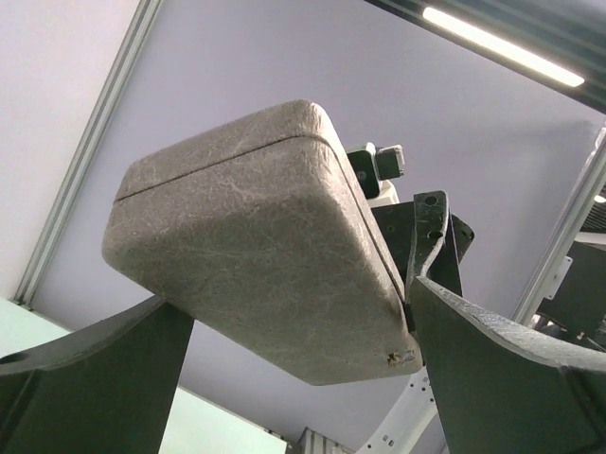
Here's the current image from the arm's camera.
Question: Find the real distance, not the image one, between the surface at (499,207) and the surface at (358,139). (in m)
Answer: around 0.341 m

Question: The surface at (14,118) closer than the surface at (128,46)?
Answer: yes

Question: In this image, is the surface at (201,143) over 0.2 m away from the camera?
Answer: no

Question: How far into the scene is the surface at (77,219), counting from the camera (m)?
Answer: around 0.841 m

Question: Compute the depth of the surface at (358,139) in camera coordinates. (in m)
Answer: around 0.797 m

